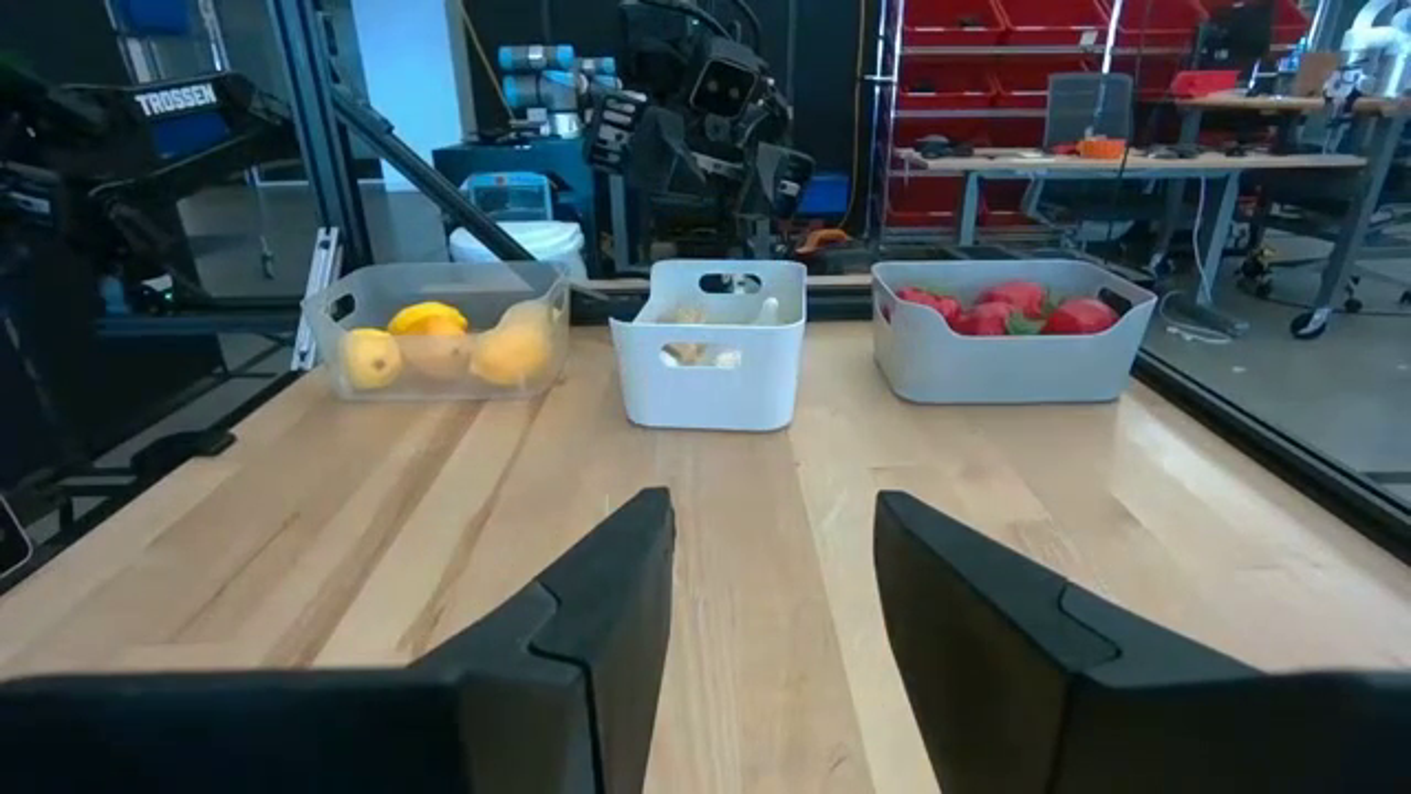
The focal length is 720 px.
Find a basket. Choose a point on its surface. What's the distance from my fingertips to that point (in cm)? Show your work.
Where the fingertips would meet: at (780, 523), depth ≈ 10.9 cm
Basket: at (728, 393), depth ≈ 49.9 cm
Forward = object depth - fingertip depth = 49.9 - 10.9 = 39.0 cm
Right of the fingertips ≈ 0.2 cm
Down from the fingertips ≈ -2.4 cm
Distance = √(forward² + right² + down²) = √(39.0² + 0.2² + (-2.4)²) = 39.1 cm
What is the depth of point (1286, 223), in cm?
331.4
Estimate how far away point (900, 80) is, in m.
3.829
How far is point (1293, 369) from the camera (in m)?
2.775
